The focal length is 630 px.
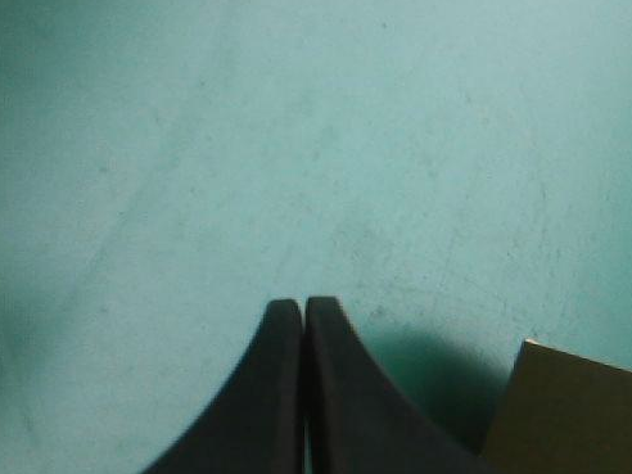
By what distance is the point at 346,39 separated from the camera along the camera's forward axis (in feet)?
1.046

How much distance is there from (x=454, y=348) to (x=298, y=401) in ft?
0.871

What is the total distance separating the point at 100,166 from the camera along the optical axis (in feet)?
0.786

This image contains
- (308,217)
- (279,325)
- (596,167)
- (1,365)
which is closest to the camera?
(279,325)

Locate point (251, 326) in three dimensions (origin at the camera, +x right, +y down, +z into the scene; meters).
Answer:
(-0.028, 0.038, 0.274)

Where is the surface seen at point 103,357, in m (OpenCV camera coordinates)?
(-0.078, 0.044, 0.236)

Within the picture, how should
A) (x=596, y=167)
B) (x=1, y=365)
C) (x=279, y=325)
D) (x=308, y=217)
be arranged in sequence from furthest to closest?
1. (x=596, y=167)
2. (x=308, y=217)
3. (x=1, y=365)
4. (x=279, y=325)

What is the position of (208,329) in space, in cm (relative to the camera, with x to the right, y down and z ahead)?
(-4.4, 3.7, 26.2)

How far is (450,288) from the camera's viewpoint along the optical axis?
1.143 feet

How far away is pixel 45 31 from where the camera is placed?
0.230 meters

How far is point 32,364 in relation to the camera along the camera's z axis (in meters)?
0.222

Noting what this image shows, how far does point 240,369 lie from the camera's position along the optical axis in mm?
92

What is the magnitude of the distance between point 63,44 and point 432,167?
0.199m

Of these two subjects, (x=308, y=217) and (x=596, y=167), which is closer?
(x=308, y=217)

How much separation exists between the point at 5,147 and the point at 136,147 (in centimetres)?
4.8

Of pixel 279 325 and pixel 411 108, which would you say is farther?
pixel 411 108

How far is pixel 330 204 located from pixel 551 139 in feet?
0.626

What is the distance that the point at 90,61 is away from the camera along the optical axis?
24.0cm

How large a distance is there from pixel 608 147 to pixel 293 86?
27.1 centimetres

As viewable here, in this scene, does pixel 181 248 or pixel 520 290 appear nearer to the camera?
pixel 181 248

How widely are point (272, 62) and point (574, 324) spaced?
0.257 metres

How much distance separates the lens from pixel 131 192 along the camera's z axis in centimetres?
24.6

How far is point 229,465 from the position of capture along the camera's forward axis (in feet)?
0.230
